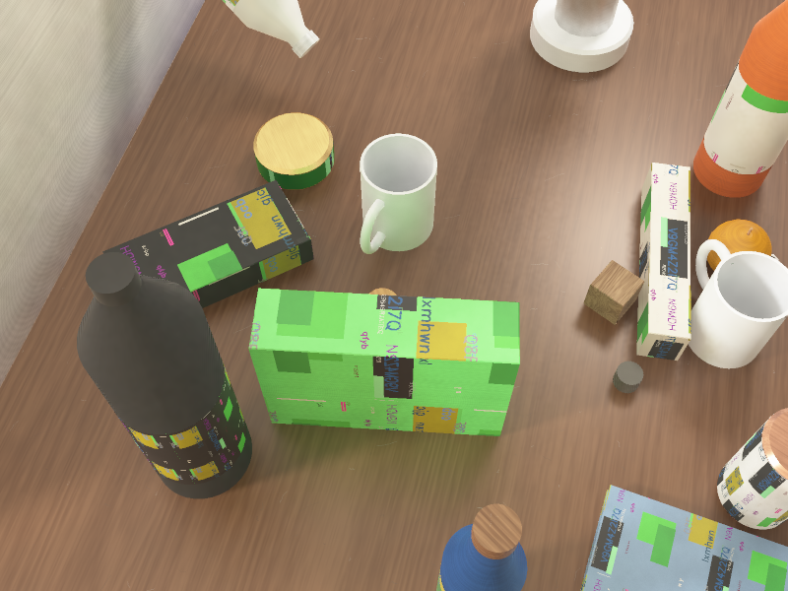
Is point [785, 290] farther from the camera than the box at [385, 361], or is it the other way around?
Point [785, 290].

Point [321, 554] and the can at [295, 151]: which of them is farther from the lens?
The can at [295, 151].

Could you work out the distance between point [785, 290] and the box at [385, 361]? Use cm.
38 cm.

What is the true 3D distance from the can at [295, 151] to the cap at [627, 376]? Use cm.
41 cm.

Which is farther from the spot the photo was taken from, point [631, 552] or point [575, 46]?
Point [575, 46].

